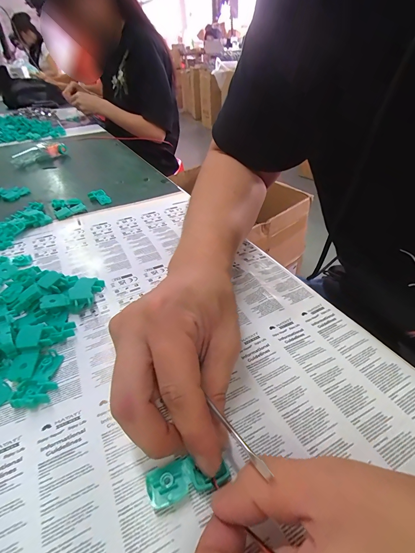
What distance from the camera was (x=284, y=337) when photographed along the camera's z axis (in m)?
0.231

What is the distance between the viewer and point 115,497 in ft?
0.491

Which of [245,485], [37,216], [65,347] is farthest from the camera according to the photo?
[37,216]

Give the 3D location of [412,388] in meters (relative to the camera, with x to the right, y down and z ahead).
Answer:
(0.139, 0.076, 0.191)

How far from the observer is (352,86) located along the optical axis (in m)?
0.277

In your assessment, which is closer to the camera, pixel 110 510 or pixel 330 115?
pixel 110 510

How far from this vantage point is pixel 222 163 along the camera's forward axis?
0.330 m

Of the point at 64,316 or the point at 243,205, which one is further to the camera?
the point at 243,205

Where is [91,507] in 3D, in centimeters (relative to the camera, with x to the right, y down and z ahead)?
(-6.0, 12.0, 14.7)

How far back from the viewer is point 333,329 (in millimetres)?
235

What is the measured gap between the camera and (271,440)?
0.170m

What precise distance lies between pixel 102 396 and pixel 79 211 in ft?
1.022

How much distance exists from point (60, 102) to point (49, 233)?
134.6 cm

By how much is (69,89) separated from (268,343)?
1.198 metres

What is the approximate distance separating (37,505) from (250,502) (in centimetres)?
11.3

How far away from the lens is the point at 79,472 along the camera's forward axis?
0.158 m

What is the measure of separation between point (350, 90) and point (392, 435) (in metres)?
0.302

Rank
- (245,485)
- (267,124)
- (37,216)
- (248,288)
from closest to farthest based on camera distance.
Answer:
(245,485) < (248,288) < (267,124) < (37,216)

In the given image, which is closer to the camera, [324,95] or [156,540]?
[156,540]

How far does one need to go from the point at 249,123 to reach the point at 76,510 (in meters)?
0.351

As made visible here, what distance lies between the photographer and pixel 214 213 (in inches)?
10.94

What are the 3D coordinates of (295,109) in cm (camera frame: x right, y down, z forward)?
(9.2, -17.6, 29.6)

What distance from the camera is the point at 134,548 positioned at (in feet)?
0.439
